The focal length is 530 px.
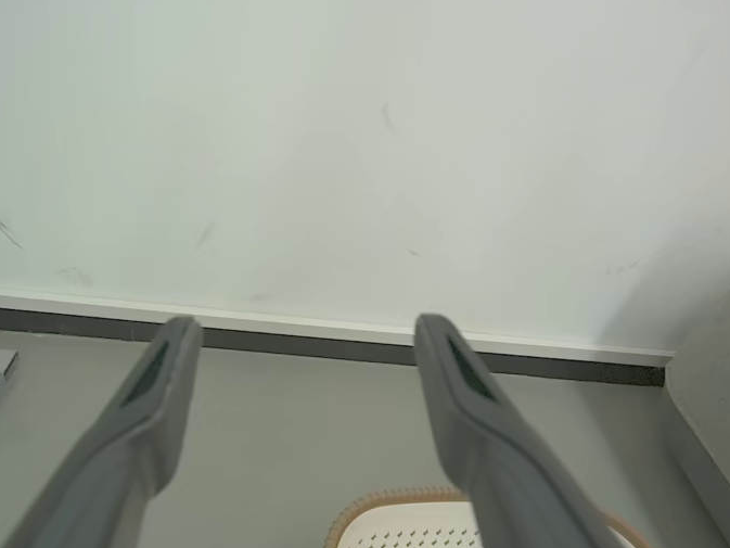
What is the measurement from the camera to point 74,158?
0.60 m

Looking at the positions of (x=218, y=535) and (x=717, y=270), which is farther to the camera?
(x=717, y=270)

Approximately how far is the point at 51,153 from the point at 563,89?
0.60m

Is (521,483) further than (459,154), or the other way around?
(459,154)

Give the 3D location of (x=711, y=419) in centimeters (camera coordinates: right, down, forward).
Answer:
(40.2, 17.1, 65.8)

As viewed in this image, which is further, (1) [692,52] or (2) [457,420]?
(1) [692,52]

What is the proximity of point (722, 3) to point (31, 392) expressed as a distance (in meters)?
0.93

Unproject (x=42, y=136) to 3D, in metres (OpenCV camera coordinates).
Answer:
(-0.379, -0.164, 0.579)

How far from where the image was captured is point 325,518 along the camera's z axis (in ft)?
1.95

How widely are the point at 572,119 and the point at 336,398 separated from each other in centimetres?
46.3

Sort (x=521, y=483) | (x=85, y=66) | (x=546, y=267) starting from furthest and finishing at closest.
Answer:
(x=546, y=267) → (x=85, y=66) → (x=521, y=483)

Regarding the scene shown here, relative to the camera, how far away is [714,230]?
757 millimetres

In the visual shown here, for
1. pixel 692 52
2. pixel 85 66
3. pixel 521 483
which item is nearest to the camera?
pixel 521 483

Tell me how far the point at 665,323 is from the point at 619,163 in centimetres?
30.1

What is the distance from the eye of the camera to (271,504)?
1.946ft

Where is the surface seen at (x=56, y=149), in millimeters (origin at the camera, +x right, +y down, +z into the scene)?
(-367, -151, 590)

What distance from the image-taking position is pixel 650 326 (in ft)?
2.78

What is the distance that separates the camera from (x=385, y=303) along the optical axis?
0.77m

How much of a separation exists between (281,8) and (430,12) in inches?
6.05

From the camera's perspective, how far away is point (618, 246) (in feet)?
2.49

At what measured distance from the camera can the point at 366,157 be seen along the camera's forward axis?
25.41 inches

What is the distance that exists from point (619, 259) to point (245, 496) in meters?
0.58

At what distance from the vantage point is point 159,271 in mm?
701
